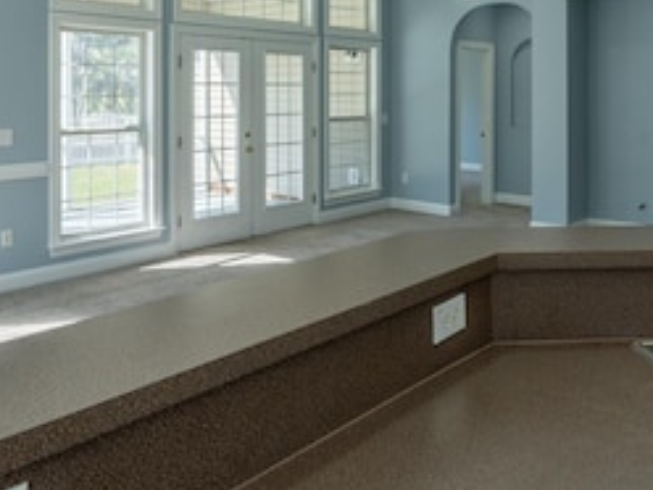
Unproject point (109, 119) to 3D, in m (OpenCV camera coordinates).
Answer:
(-1.69, -0.99, 5.89)

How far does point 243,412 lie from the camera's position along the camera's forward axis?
1.19 m

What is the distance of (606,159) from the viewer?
728cm

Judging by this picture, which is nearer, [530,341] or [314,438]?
[314,438]

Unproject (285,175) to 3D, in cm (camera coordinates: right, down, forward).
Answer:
(-40, -71, 750)

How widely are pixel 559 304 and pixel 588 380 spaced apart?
0.28m

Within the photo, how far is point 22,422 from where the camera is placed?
2.95ft

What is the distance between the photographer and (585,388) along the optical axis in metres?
1.59

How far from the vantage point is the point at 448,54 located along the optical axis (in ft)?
26.4

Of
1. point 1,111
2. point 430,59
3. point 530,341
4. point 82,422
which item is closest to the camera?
point 82,422

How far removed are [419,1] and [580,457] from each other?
24.6 ft

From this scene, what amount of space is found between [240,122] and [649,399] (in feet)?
18.9

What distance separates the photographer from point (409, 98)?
27.6ft

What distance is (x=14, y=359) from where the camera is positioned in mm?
1140

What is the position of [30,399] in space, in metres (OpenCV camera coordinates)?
(-0.36, 0.18, 0.97)

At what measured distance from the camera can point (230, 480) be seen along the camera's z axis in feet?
3.84

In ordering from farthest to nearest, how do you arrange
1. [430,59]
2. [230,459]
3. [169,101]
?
[430,59]
[169,101]
[230,459]

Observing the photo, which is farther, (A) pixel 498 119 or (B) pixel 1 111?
(A) pixel 498 119

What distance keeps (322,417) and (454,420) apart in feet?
0.83

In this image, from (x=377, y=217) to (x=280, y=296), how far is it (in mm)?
6930

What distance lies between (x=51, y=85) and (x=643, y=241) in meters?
4.52

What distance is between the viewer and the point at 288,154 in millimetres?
7476

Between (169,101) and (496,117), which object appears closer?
(169,101)
